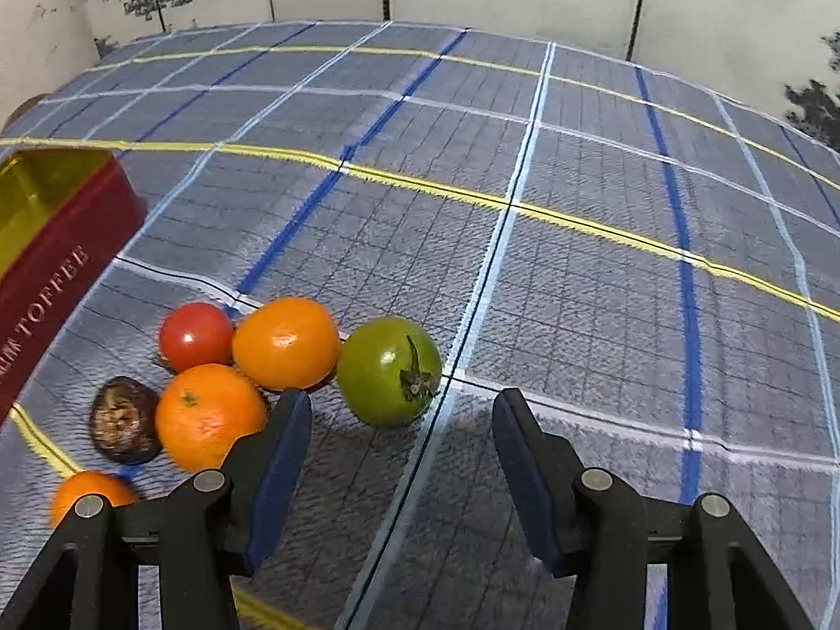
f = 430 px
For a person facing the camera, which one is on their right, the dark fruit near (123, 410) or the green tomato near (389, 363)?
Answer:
the dark fruit
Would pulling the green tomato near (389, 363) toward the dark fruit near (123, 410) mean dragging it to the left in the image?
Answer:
yes
